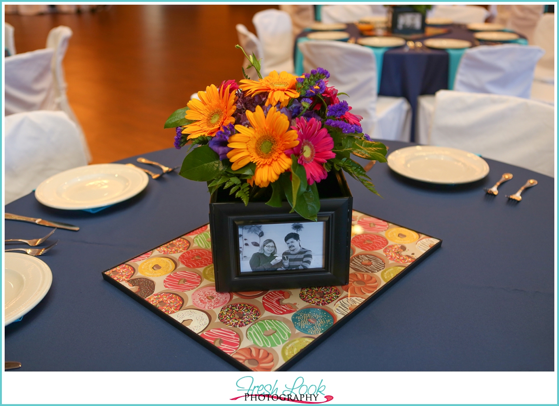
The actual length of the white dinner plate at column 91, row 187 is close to twenty-four centimetres.
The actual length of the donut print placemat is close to fifty-five centimetres.
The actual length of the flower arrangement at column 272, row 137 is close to thirty-three centimetres.
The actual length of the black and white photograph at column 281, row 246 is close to fourteen centimetres.
